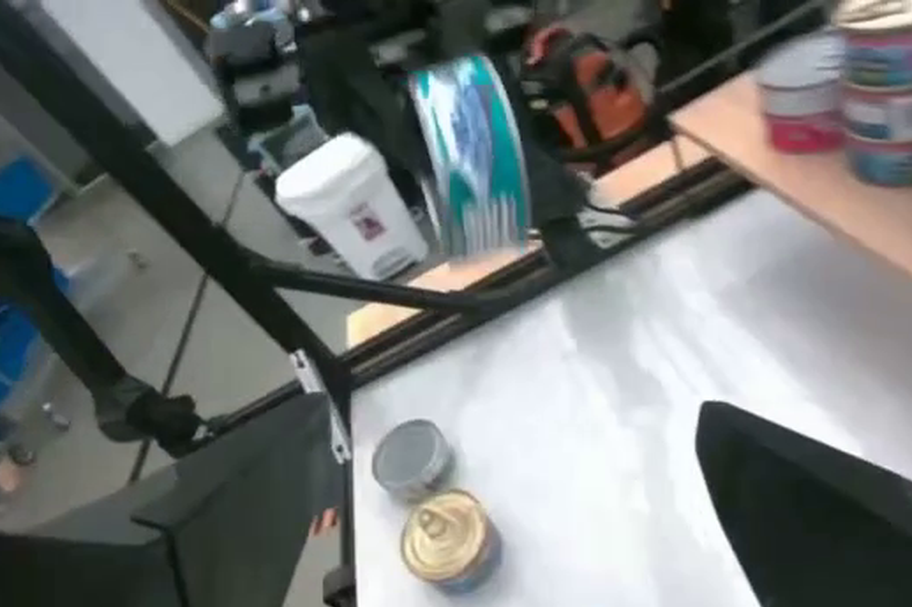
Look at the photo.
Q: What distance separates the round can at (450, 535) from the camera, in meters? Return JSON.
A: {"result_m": 0.512}
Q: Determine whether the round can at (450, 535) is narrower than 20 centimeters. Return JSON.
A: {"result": true}
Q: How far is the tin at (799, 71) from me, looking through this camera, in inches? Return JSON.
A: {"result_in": 18.0}
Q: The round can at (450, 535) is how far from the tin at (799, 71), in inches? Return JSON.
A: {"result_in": 19.2}
